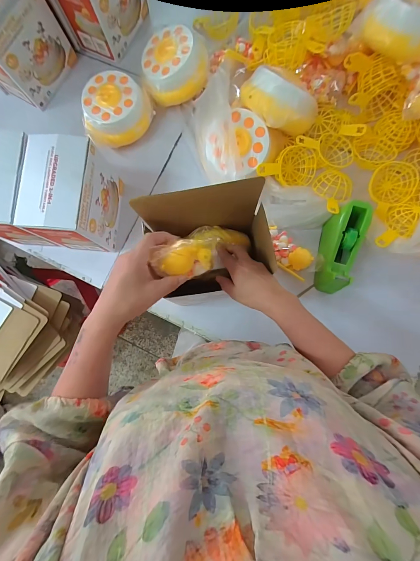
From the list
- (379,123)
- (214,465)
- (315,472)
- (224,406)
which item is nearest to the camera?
(315,472)

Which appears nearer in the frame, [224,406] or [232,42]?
[224,406]

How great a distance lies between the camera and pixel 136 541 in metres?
0.169

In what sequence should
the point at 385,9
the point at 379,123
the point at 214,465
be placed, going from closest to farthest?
the point at 214,465 → the point at 385,9 → the point at 379,123

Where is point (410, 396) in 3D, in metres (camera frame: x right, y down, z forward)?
(0.237, 0.137, 0.313)

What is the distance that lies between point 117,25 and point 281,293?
31.41 inches

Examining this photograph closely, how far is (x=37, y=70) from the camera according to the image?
2.166ft

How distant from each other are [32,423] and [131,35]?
941 mm

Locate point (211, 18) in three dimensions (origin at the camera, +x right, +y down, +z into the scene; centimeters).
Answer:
(0.5, -70.9, 71.7)

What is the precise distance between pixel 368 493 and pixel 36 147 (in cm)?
70.1

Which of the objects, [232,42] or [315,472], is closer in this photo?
[315,472]

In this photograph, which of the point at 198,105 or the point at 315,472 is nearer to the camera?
the point at 315,472

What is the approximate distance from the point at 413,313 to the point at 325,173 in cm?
40.0

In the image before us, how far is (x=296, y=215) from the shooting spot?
0.658 meters

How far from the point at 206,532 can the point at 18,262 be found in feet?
3.661

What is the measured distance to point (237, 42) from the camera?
0.655 metres

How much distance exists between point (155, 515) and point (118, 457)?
60mm

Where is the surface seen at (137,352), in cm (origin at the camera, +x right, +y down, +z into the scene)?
(-39.1, 38.9, 143.1)

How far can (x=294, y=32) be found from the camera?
63.6 centimetres

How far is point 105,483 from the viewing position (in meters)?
0.202

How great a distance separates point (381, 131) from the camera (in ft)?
2.161

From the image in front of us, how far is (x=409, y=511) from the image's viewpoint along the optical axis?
0.556 ft

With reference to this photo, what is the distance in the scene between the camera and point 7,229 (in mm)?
566
